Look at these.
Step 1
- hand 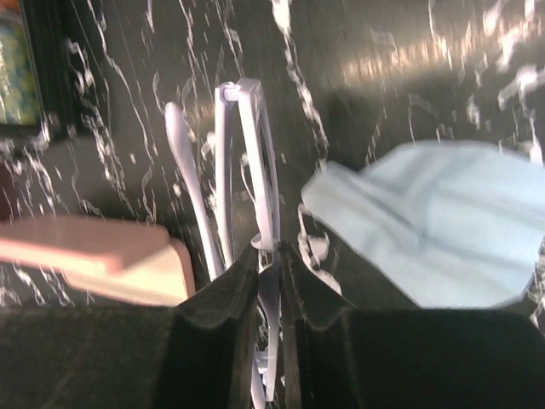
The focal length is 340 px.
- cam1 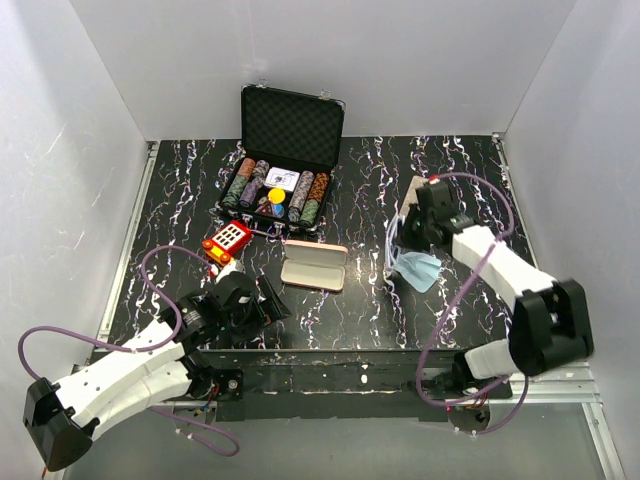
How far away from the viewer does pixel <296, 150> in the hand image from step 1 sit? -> 22.3 cm
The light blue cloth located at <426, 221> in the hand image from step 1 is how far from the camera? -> 20.4 cm
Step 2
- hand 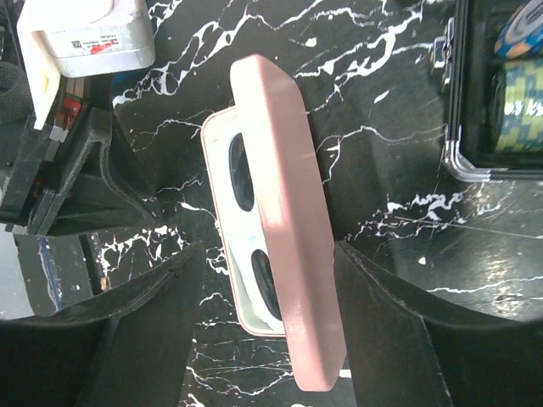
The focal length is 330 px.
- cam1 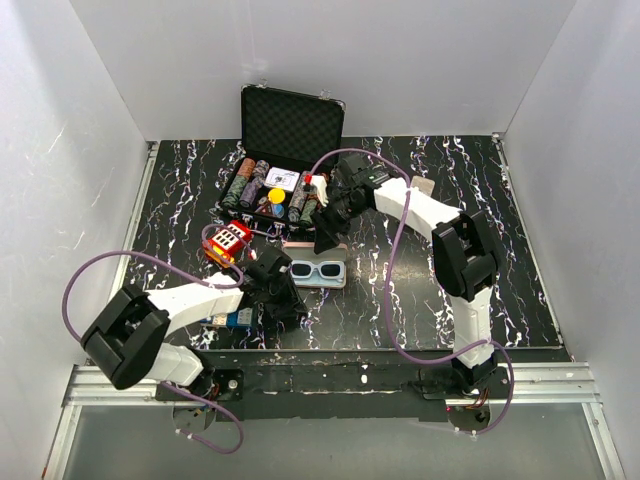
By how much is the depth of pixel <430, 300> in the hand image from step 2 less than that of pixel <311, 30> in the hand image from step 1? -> 11.4 cm
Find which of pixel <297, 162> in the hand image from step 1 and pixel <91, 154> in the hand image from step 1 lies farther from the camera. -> pixel <91, 154> in the hand image from step 1
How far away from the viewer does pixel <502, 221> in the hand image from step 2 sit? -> 18.0 cm
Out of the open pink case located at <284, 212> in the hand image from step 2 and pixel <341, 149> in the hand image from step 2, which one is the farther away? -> pixel <341, 149> in the hand image from step 2
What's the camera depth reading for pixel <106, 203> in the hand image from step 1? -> 31.3 cm
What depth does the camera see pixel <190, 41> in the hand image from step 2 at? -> 25.9 cm
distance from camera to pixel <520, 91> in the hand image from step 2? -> 13.3 cm
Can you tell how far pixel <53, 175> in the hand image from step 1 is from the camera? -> 33.1 cm
